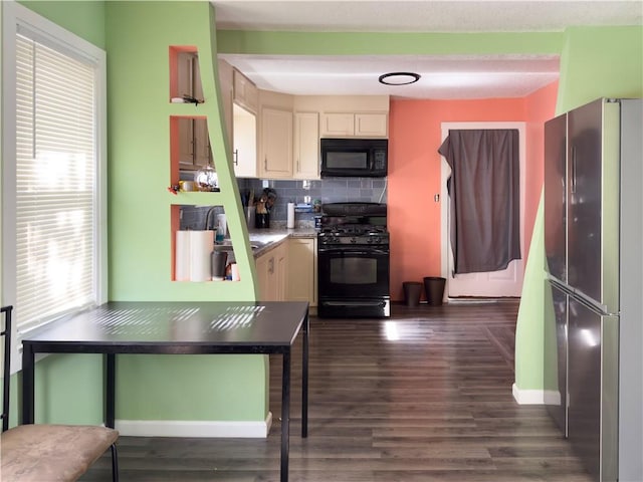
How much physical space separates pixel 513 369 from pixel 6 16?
3.66 m

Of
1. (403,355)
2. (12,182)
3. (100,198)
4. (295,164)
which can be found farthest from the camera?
(295,164)

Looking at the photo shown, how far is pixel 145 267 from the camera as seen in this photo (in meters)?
3.01

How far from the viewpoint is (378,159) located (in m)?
6.34

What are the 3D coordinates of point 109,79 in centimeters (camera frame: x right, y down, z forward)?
(-104, -79, 295)

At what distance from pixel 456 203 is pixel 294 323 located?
4.53m

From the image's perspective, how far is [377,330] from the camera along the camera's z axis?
5.45m

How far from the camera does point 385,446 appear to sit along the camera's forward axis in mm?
2955

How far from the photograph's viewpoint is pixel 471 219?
666 cm

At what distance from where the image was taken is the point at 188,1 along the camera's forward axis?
2.92 metres

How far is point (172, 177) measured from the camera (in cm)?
302

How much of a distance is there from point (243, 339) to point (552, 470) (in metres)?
1.56

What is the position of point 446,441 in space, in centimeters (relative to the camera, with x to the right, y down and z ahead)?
(63, 101, 301)

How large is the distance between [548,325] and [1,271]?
2.59m

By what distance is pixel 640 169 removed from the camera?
2.28 metres

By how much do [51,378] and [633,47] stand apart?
132 inches

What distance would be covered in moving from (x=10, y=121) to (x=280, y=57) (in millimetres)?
1759

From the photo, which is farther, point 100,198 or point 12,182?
point 100,198

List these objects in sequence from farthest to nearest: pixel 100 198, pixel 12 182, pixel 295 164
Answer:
pixel 295 164, pixel 100 198, pixel 12 182

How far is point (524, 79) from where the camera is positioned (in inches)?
220

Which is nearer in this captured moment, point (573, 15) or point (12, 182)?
point (12, 182)

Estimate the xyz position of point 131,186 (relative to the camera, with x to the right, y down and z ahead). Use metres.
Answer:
(-0.95, -0.27, 2.98)

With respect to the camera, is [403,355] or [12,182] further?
[403,355]
